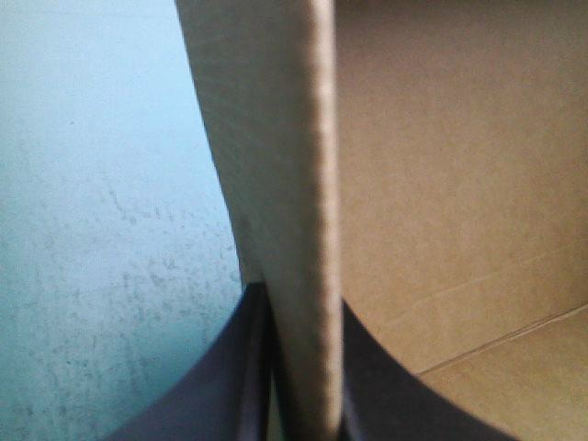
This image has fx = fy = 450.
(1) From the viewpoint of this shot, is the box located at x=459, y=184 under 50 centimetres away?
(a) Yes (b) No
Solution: (a)
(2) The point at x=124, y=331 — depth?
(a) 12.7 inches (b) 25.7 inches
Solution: (a)
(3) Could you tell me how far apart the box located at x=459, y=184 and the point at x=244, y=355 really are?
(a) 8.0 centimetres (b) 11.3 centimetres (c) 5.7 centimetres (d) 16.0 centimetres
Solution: (d)
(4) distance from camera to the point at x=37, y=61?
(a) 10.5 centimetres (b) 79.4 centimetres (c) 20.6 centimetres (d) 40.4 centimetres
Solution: (d)
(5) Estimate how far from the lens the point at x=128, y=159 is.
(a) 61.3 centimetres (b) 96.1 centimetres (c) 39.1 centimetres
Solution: (c)
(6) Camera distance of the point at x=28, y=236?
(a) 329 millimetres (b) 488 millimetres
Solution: (a)
